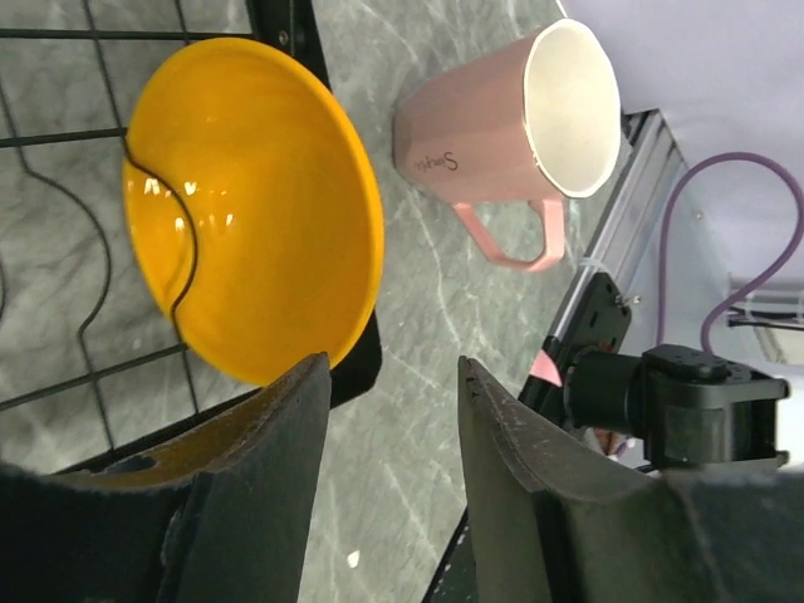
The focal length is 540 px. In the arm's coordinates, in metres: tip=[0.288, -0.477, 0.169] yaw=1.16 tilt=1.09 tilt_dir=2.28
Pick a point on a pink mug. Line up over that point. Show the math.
Pink mug: pixel (506, 126)
Where the gripper would land: (254, 352)
Offset right in the picture ≈ 0.094 m
Offset up in the picture ≈ 0.102 m
Picture right, in the arm's axes = (cos(yaw), sin(yaw)) = (cos(1.16), sin(1.16)) = (0.399, 0.917)
Picture up, in the arm's axes = (-sin(yaw), cos(yaw)) = (-0.917, 0.399)
Move = offset right × picture right + offset up × picture up = 0.094 × (0.399, 0.917) + 0.102 × (-0.917, 0.399) = (-0.056, 0.127) m
Goal = tip + move = (0.288, -0.477) + (-0.056, 0.127) = (0.232, -0.350) m
Length of the move = √((-0.056)² + 0.127²) = 0.139 m
Lined up already (within 0.02 m)? 0.139 ≥ 0.02, so no
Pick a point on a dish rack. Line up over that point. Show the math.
Dish rack: pixel (92, 376)
Where the gripper would land: (254, 352)
Offset right in the picture ≈ -0.049 m
Offset up in the picture ≈ -0.012 m
Picture right, in the arm's axes = (cos(yaw), sin(yaw)) = (cos(1.16), sin(1.16)) = (0.399, 0.917)
Picture up, in the arm's axes = (-sin(yaw), cos(yaw)) = (-0.917, 0.399)
Move = offset right × picture right + offset up × picture up = -0.049 × (0.399, 0.917) + (-0.012) × (-0.917, 0.399) = (-0.009, -0.050) m
Goal = tip + move = (0.288, -0.477) + (-0.009, -0.050) = (0.279, -0.527) m
Length of the move = √((-0.009)² + (-0.050)²) = 0.051 m
Lined up already (within 0.02 m)? 0.051 ≥ 0.02, so no
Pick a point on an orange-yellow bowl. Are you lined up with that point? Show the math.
Orange-yellow bowl: pixel (240, 132)
Where the gripper would land: (254, 352)
Offset right in the picture ≈ -0.013 m
Offset up in the picture ≈ 0.084 m
Picture right, in the arm's axes = (cos(yaw), sin(yaw)) = (cos(1.16), sin(1.16)) = (0.399, 0.917)
Picture up, in the arm's axes = (-sin(yaw), cos(yaw)) = (-0.917, 0.399)
Move = offset right × picture right + offset up × picture up = -0.013 × (0.399, 0.917) + 0.084 × (-0.917, 0.399) = (-0.082, 0.022) m
Goal = tip + move = (0.288, -0.477) + (-0.082, 0.022) = (0.206, -0.455) m
Length of the move = √((-0.082)² + 0.022²) = 0.085 m
Lined up (within 0.02 m)? 0.085 ≥ 0.02, so no
